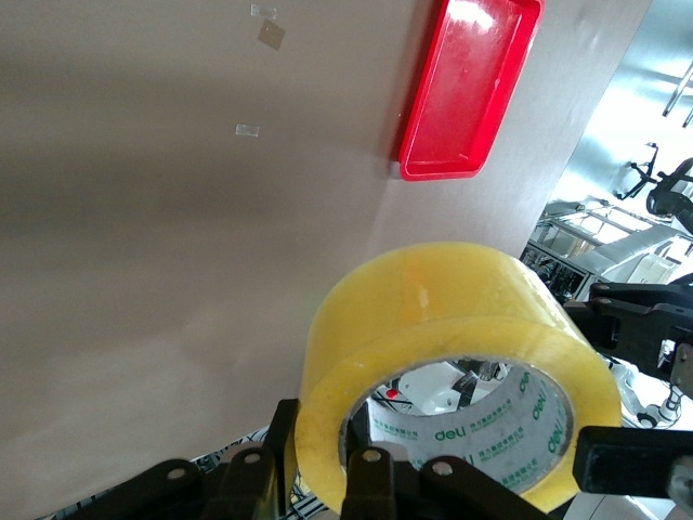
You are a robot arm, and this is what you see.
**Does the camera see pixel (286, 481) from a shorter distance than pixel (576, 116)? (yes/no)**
yes

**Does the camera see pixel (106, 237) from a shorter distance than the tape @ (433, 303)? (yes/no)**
no

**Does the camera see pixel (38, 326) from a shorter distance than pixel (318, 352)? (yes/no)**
no

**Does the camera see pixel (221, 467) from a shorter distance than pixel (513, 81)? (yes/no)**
yes

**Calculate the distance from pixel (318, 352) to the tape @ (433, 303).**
4.1cm

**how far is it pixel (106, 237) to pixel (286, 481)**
44.6cm

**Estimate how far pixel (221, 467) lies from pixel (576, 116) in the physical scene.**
132.6cm

